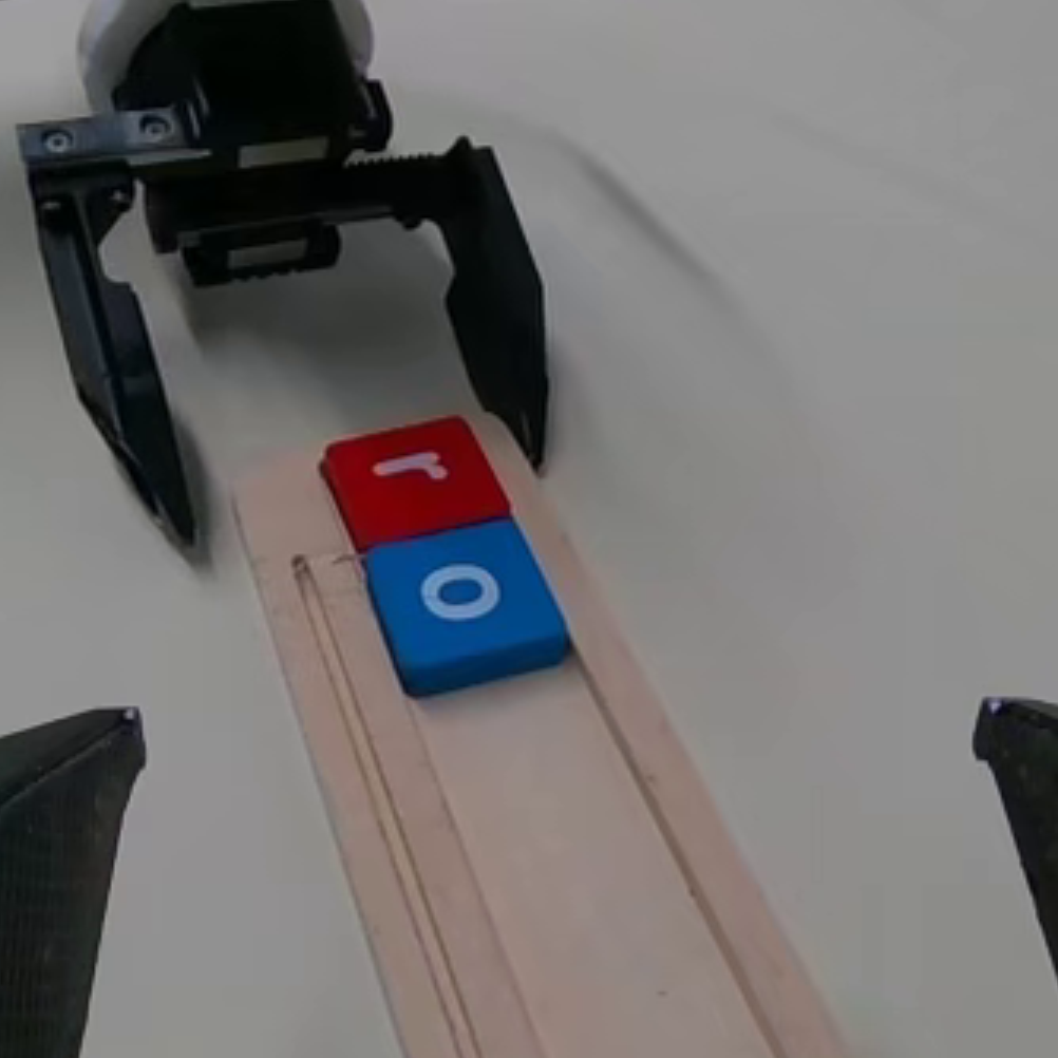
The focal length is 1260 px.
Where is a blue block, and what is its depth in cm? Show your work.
Pixel: (467, 606)
Edge pixels: (382, 626), (545, 587)
Apparent size = sqrt((545 - 382)^2 + (626 - 587)^2) = 168 px
Physical size: about 3.1 cm
Depth = focal length * physical size / apparent size = 1260 * 3.1 / 168 = 23.2 cm
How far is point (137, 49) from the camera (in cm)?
25.7
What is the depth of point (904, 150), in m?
0.344
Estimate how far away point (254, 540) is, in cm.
24.3
